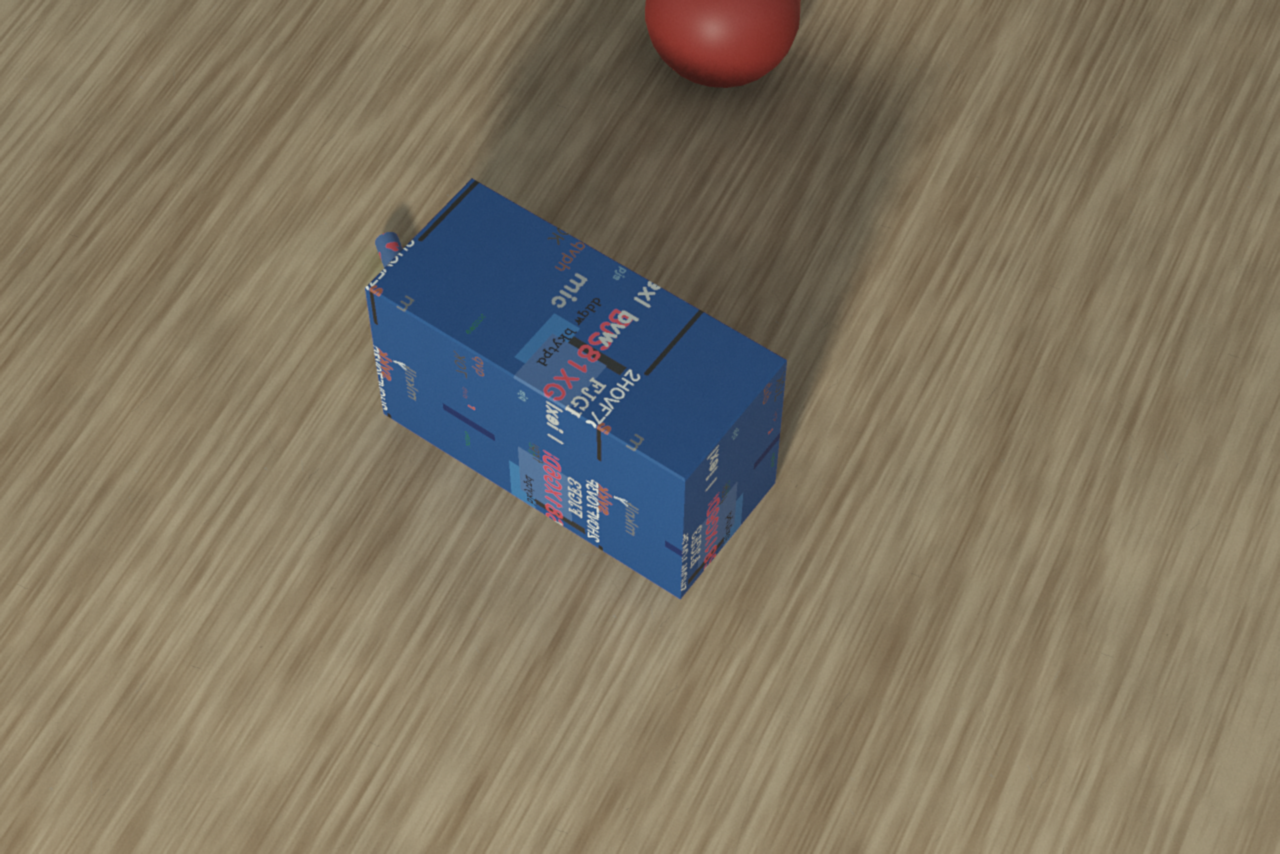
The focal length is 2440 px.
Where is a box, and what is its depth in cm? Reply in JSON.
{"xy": [577, 385], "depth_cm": 90.9}
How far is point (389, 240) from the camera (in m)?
1.044
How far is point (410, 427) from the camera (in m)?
1.000
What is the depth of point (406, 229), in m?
1.061
